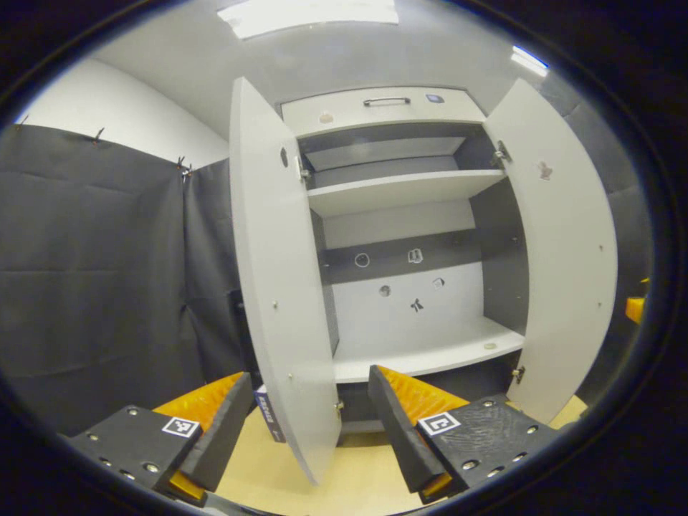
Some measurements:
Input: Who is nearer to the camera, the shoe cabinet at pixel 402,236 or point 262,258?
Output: Going with point 262,258.
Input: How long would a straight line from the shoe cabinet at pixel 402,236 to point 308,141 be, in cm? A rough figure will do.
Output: Just about 36 cm.
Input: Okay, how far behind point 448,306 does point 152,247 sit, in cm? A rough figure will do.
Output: Around 17 cm, I think.
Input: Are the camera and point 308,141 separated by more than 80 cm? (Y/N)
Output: N
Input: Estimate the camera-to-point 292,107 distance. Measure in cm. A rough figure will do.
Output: Estimated at 39 cm.
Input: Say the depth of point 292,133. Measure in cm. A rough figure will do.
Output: Depth: 36 cm.
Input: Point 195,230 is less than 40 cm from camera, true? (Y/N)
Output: N
